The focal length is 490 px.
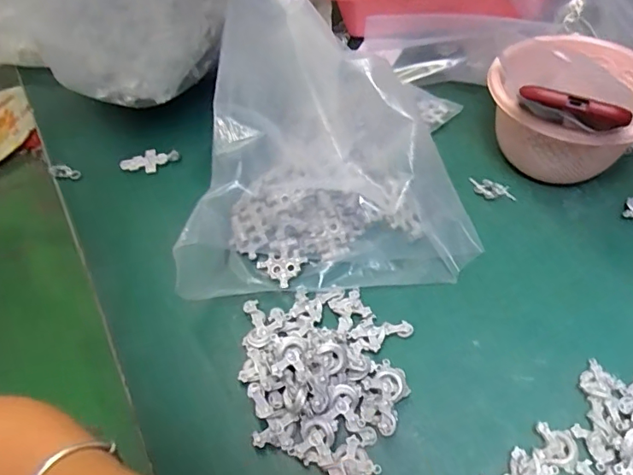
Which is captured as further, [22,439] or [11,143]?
[11,143]

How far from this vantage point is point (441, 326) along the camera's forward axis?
1.270 ft

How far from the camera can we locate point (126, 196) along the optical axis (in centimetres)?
53.1

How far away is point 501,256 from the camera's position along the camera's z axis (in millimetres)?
423

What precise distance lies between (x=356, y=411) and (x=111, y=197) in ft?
1.159

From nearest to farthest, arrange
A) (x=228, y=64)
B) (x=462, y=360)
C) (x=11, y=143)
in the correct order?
1. (x=462, y=360)
2. (x=228, y=64)
3. (x=11, y=143)

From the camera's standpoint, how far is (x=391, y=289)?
403 mm

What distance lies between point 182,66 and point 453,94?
31.0cm

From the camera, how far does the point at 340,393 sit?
0.341 metres

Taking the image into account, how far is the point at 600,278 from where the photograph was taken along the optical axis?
0.405 m

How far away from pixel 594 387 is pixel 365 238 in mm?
208

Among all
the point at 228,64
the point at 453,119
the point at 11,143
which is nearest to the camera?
the point at 228,64

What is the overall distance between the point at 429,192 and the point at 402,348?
0.440 feet

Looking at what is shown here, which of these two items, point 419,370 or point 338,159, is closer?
point 419,370

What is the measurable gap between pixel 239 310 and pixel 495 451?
213 millimetres

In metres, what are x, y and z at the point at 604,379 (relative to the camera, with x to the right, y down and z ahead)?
(0.205, 0.101, 0.346)

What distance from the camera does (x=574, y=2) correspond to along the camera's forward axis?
0.532m

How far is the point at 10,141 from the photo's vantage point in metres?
1.699

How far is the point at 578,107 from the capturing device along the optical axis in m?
0.359

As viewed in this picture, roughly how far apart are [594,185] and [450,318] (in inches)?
8.40

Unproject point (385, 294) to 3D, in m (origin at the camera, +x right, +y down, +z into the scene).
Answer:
(0.057, 0.046, 0.400)

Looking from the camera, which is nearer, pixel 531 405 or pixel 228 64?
pixel 531 405

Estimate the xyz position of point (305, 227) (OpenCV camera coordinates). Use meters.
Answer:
(-0.009, -0.009, 0.422)
